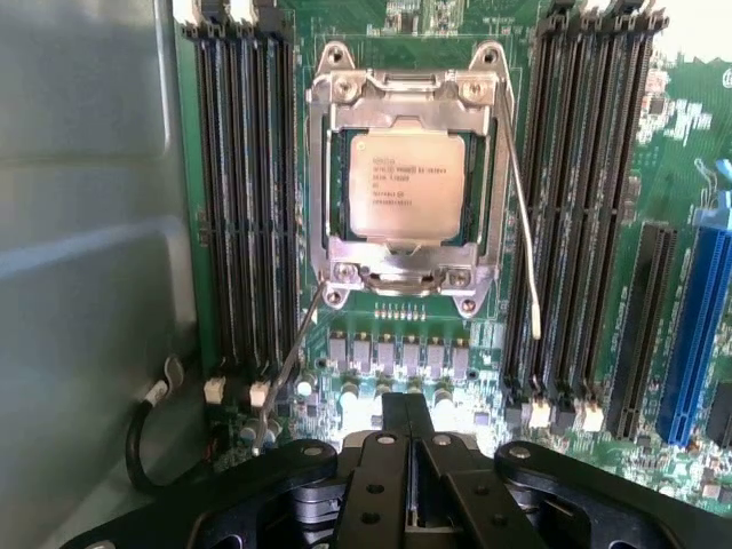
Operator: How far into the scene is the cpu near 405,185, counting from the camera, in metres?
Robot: I'd say 0.167 m.
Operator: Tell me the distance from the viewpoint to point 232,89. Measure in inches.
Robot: 6.7 in.
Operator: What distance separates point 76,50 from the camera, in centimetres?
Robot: Roughly 12.7 cm from the viewpoint.
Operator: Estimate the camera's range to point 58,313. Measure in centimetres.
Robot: About 12.9 cm from the camera.
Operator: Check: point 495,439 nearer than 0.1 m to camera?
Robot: No.
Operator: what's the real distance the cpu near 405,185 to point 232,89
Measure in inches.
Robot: Approximately 2.9 in.
